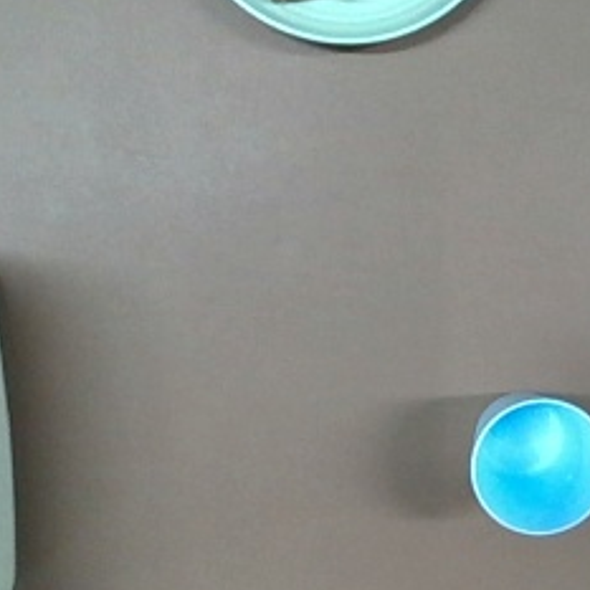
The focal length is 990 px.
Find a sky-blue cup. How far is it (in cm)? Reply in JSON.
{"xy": [543, 459], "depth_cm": 60.6}
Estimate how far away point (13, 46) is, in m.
0.587
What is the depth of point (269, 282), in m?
0.608
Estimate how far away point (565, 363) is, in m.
0.616
